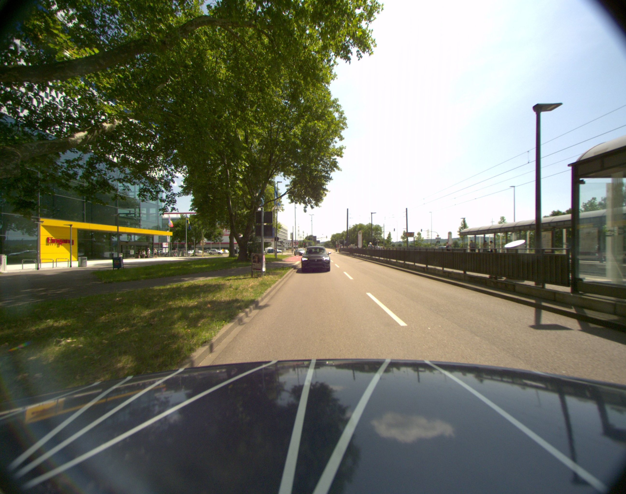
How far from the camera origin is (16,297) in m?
8.50

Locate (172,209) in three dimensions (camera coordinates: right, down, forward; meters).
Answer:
(-7.94, -2.22, 12.27)

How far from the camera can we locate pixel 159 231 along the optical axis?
4111 cm

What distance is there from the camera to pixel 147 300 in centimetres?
633

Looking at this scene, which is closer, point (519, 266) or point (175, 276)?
point (519, 266)

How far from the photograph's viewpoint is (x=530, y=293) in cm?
559

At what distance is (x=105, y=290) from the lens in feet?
31.3

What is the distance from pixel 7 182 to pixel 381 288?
35.0ft

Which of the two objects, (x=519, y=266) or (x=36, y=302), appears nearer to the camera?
(x=519, y=266)

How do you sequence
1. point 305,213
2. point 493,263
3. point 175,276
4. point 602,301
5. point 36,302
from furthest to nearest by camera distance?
point 305,213 > point 175,276 > point 36,302 > point 493,263 > point 602,301

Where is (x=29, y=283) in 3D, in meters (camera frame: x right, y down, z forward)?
(-15.56, 1.88, 12.02)

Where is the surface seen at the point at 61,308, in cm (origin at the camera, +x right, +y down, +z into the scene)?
(-653, 154, 568)

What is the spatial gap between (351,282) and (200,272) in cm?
1027

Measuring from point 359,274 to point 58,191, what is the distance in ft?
48.9

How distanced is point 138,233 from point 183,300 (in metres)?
41.6

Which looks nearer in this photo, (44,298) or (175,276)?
(44,298)

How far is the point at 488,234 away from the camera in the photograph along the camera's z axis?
2348cm

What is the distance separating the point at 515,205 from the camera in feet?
130

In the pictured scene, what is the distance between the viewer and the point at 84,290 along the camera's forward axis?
379 inches

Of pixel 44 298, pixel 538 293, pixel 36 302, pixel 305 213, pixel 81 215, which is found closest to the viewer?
pixel 538 293

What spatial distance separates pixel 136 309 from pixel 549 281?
9.99 metres

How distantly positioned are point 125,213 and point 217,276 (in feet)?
162

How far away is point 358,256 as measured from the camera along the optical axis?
93.5 ft
